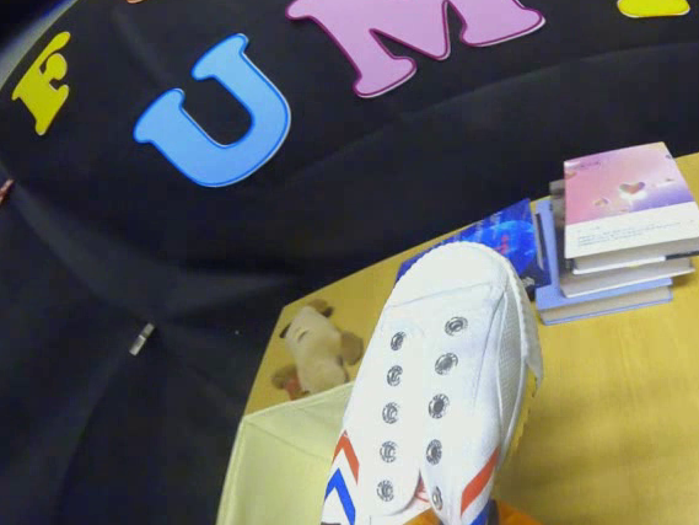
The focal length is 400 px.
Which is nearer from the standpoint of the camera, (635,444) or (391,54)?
(635,444)

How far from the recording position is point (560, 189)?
0.56 m

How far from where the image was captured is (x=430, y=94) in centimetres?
67.4

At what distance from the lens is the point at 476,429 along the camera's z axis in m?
0.12

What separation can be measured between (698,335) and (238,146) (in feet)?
2.87

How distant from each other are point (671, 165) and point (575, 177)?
0.14m

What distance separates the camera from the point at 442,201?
813 mm

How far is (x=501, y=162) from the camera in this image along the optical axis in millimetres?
729

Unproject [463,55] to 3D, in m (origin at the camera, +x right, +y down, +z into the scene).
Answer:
(0.159, -0.432, 0.613)

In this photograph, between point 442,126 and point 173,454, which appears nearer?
point 442,126

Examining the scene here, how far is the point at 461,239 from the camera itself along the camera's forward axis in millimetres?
631

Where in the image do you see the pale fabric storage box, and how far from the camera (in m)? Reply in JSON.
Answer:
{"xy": [278, 488], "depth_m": 0.404}

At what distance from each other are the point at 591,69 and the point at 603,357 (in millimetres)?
590

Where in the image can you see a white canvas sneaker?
(431,390)

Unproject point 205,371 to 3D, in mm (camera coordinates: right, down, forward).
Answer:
(-476, 360, 1194)

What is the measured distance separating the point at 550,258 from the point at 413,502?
0.44 meters

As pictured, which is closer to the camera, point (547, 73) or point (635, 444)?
point (635, 444)

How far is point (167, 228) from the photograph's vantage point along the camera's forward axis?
100.6 centimetres

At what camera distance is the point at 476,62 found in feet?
2.02

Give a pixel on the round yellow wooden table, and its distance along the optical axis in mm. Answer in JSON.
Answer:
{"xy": [683, 427], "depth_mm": 238}
